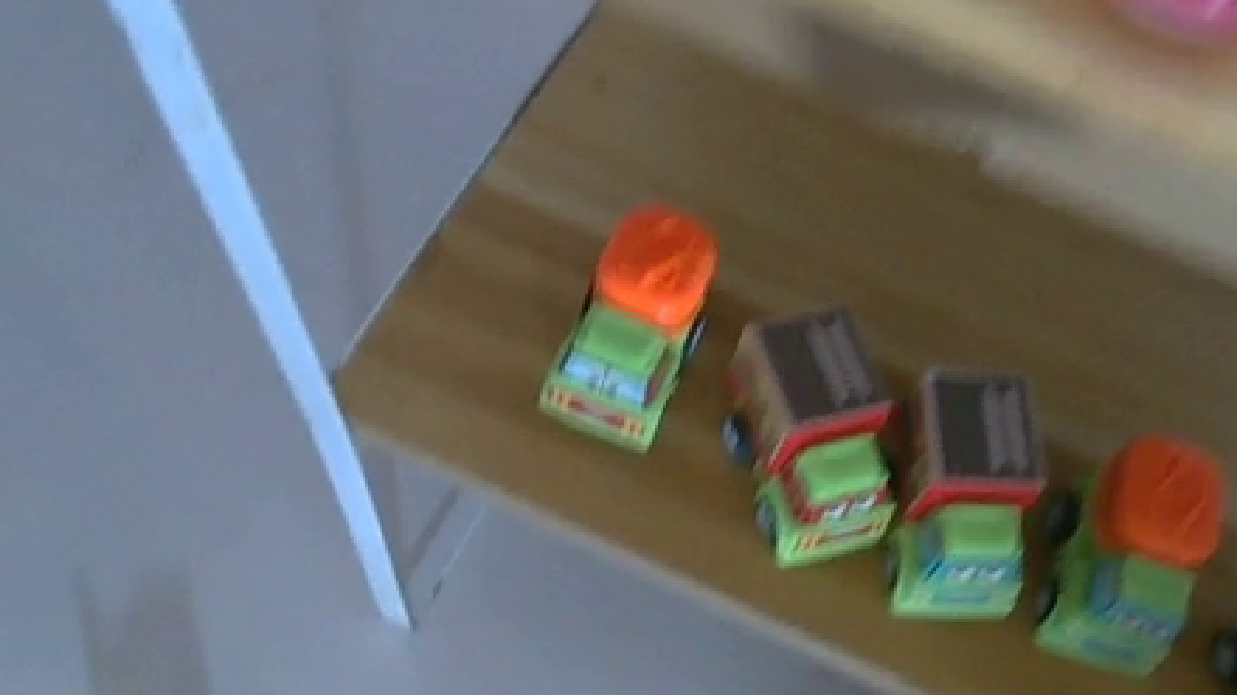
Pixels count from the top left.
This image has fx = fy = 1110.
Q: The like truck at (974,474) would linger in the frame longest under a pan in which direction, right or left?
A: Right
Q: Pushing it away from the image centre, which direction does the like truck at (974,474) go: right or left?
A: Right
